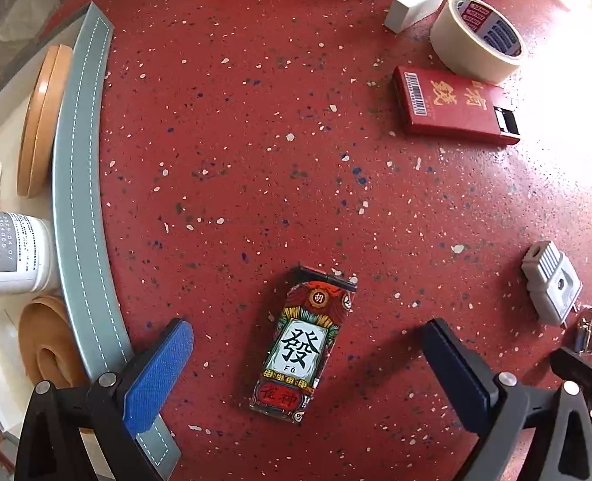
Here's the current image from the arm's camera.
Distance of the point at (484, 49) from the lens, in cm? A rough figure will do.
8cm
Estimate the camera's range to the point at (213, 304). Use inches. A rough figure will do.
4in
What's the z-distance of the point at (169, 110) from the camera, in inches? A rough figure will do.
4in
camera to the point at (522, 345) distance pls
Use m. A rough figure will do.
0.10m
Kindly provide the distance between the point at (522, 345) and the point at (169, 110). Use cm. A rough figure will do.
22cm
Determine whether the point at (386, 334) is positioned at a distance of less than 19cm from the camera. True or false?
True
